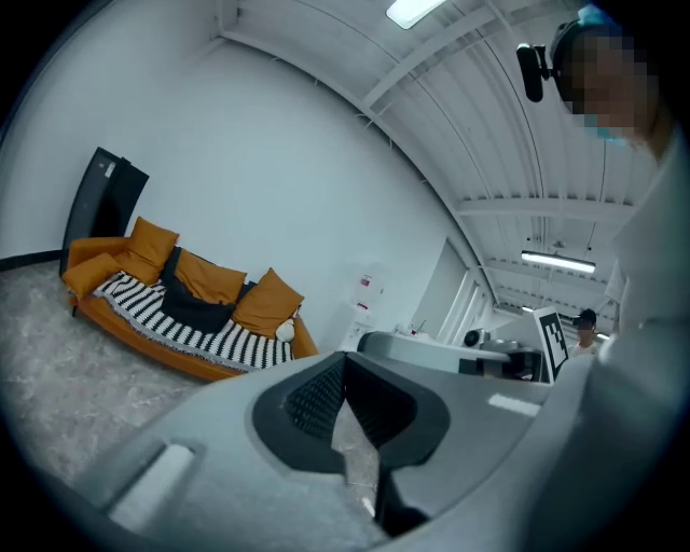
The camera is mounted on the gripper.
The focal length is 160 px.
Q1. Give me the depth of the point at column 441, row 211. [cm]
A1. 225.9

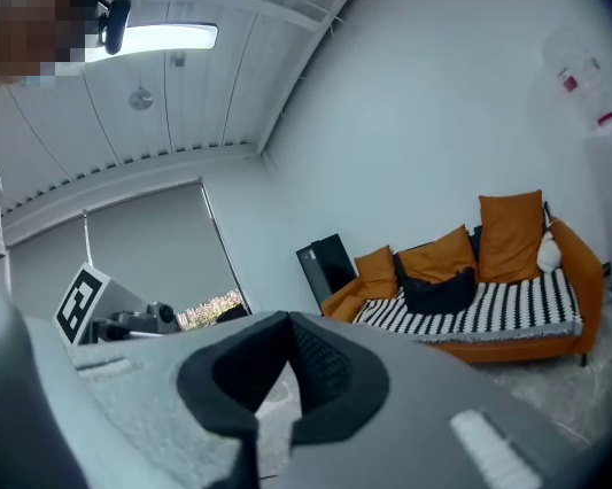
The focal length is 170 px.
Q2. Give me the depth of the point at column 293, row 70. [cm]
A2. 128.7

